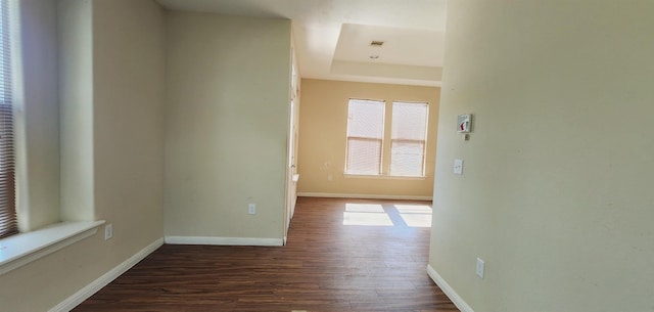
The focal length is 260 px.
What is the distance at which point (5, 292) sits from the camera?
1397mm

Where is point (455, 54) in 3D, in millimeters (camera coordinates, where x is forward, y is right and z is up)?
(2109, 1060, 836)

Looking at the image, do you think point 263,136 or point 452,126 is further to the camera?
point 263,136

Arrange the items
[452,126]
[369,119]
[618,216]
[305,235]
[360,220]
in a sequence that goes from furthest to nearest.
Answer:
[369,119], [360,220], [305,235], [452,126], [618,216]

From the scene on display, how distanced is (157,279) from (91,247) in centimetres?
56

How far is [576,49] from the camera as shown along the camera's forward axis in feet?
3.84

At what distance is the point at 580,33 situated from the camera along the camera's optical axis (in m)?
1.15

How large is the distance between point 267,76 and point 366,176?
11.7 feet

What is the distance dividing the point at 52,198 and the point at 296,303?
1.96m

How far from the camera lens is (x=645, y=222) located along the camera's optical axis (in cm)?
91

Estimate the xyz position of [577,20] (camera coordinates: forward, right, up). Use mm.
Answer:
(1167, 1147, 617)

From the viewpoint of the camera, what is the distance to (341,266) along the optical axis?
8.36ft

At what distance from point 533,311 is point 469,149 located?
103cm

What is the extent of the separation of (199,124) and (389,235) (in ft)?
9.04

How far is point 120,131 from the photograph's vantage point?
7.17ft

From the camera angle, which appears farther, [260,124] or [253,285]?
[260,124]

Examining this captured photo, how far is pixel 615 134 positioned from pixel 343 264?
2.21m

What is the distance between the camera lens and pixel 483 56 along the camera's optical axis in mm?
1772

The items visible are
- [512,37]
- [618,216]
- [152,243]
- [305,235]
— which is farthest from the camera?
[305,235]

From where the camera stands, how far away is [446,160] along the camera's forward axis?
7.27 ft

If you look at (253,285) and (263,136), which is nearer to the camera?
(253,285)

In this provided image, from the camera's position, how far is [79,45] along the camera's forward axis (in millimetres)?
1861

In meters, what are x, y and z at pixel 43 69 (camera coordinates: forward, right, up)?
(1.76, -1.95, 0.60)
